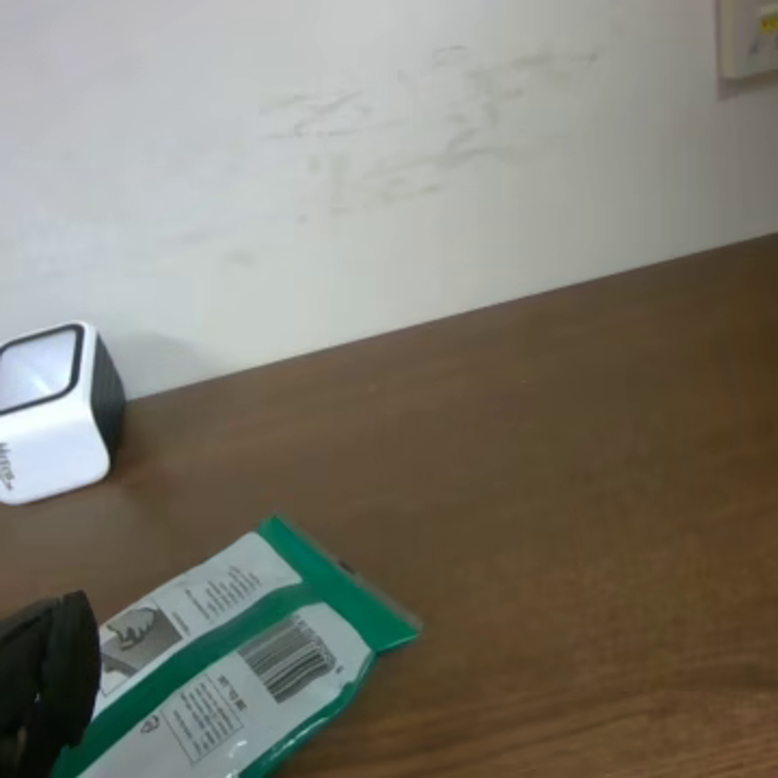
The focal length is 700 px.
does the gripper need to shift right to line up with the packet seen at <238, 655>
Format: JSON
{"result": false}
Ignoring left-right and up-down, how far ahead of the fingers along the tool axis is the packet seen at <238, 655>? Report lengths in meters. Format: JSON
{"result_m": 0.161}
